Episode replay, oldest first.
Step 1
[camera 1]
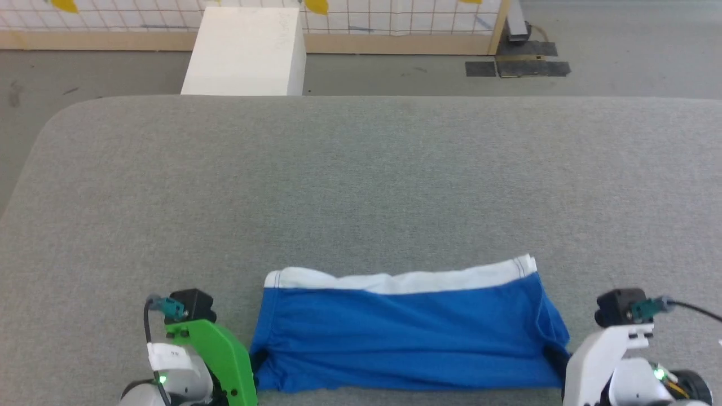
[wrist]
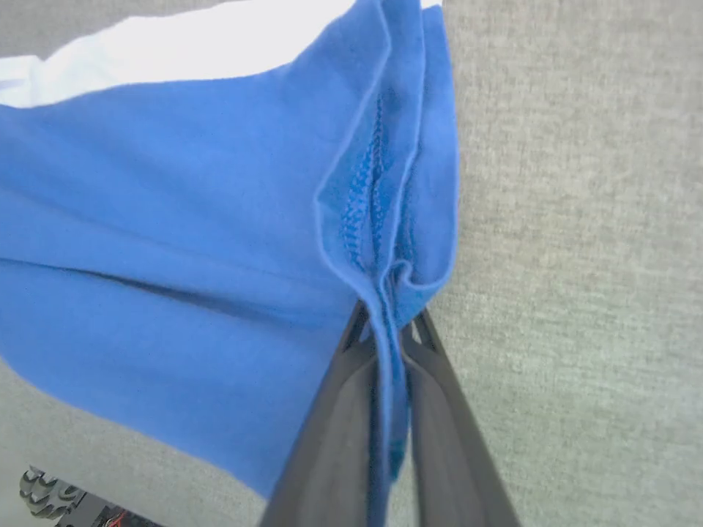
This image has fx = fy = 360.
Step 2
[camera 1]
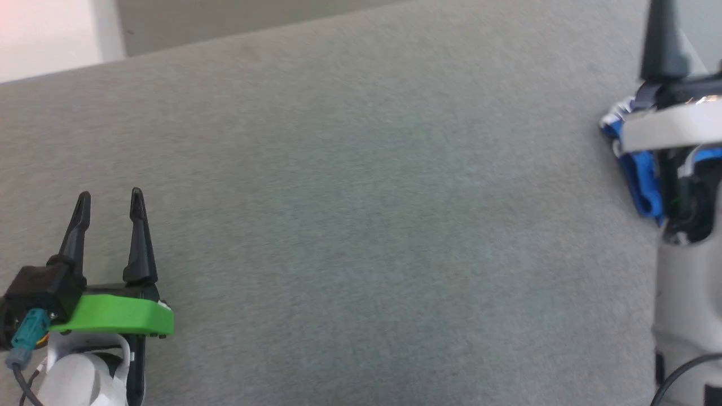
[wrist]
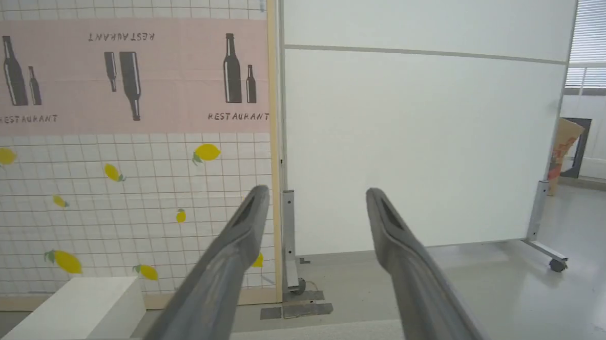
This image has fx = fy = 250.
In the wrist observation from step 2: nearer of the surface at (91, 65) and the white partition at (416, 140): surface at (91, 65)
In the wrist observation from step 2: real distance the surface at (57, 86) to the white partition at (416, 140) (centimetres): 113.2
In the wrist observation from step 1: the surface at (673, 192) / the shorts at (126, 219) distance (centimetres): 18.3
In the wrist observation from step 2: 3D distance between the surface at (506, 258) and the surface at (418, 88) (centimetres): 84.9
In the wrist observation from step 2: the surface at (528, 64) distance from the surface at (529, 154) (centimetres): 35.4
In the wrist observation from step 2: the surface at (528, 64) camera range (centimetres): 90.1
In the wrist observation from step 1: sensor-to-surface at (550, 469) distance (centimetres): 10.6
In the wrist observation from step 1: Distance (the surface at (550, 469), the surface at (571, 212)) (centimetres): 7.9
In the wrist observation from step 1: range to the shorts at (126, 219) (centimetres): 14.3
